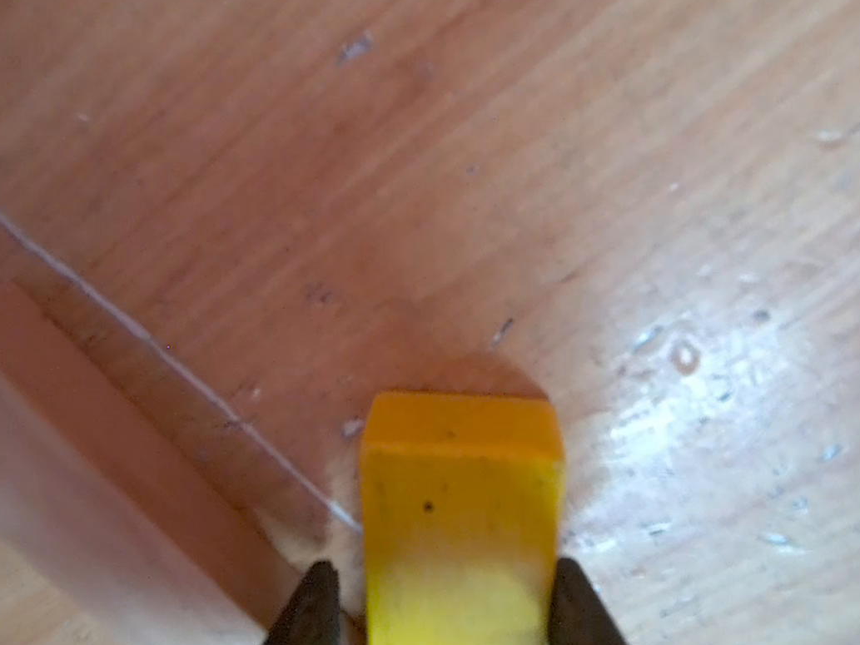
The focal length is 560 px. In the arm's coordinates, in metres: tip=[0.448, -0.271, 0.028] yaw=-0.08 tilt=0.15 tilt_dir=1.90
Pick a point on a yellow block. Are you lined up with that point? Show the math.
Yellow block: at (454, 473)
Where the gripper would land: (443, 588)
Offset right in the picture ~ 0.003 m
Offset up in the picture ~ 0.028 m
Picture right, in the arm's axes = (cos(yaw), sin(yaw)) = (cos(-0.08), sin(-0.08)) = (0.997, -0.080)
Picture up, in the arm's axes = (-sin(yaw), cos(yaw)) = (0.080, 0.997)
Move = offset right * picture right + offset up * picture up = 0.003 * (0.997, -0.080) + 0.028 * (0.080, 0.997) = (0.005, 0.028) m
New position = tip + move = (0.448, -0.271) + (0.005, 0.028) = (0.453, -0.243) m
Distance to move = sqrt(0.005**2 + 0.028**2) = 0.028 m
Lined up (within 0.02 m)? 0.028 >= 0.02, so no
